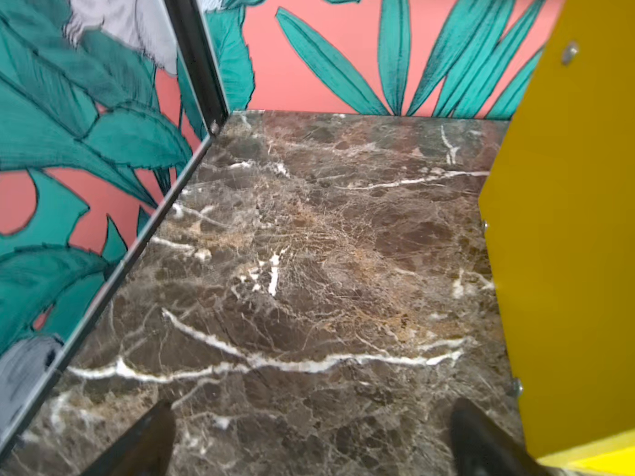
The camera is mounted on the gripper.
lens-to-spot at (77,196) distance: 11.1 inches
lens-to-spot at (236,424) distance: 7.6 inches
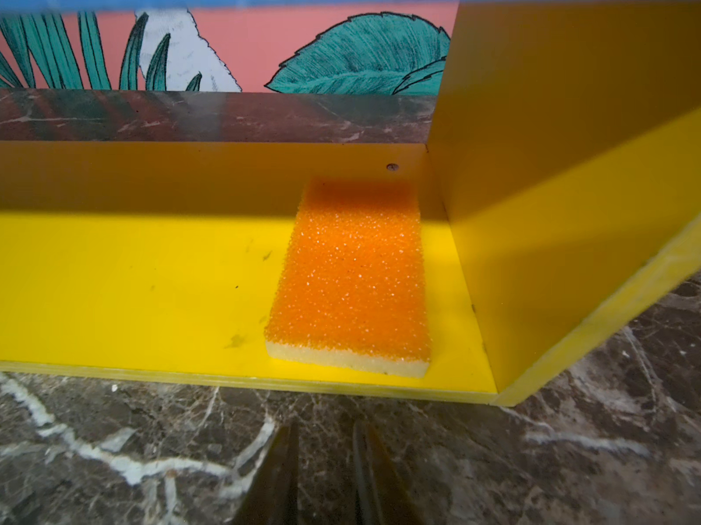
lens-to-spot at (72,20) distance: 13.9 inches
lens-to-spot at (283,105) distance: 13.5 inches
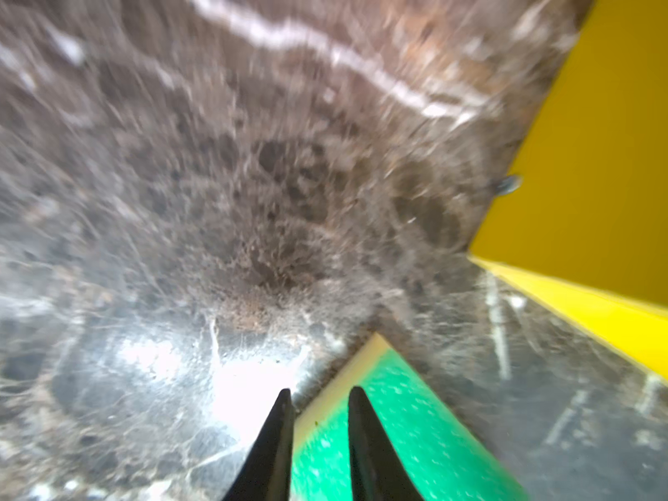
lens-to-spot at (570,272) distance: 3.9 inches
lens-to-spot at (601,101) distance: 4.6 inches
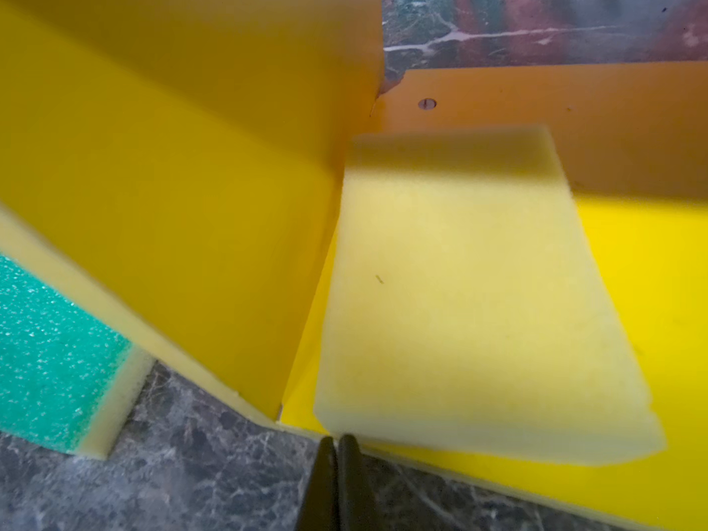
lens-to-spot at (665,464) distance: 3.8 inches
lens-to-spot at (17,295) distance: 5.4 inches
